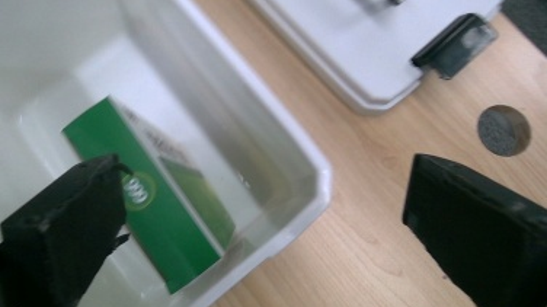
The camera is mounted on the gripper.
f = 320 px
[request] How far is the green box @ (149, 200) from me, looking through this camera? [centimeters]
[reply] 14.1 cm
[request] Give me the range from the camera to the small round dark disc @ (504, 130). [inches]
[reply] 11.5 in
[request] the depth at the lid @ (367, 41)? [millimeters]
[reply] 276 mm
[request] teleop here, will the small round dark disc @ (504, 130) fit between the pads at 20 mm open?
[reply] no
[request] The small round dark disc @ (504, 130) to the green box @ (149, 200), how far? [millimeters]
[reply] 327 mm
